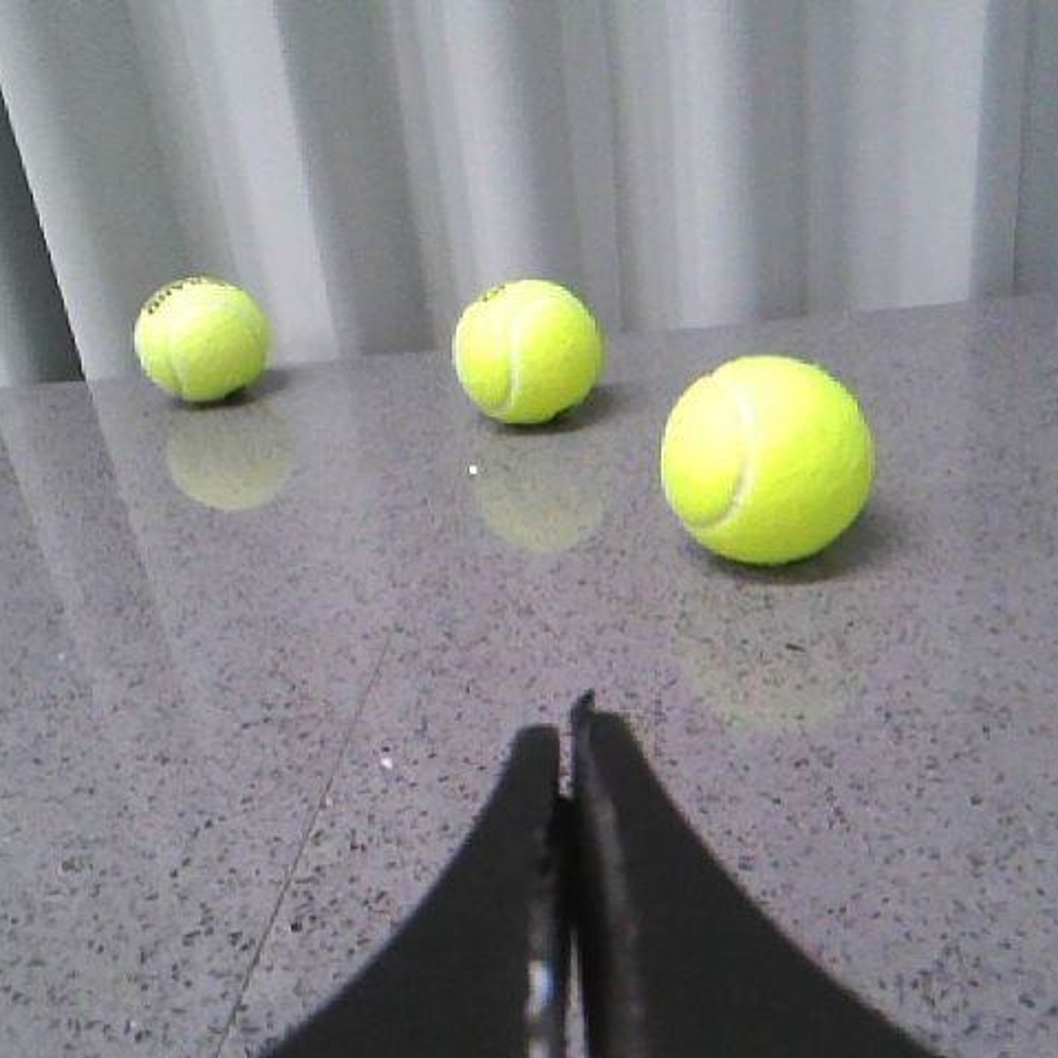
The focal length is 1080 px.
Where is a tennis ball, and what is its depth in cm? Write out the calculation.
Position in the image: (768, 439)
Edges: (662, 459), (873, 459)
Apparent size = 873 - 662 = 211 px
Physical size ≈ 6.6 cm
Depth = focal length · physical size / apparent size = 1080 · 6.6 / 211 = 33.8 cm
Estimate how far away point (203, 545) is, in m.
0.423
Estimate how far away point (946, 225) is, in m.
0.634
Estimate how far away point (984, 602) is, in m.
0.316
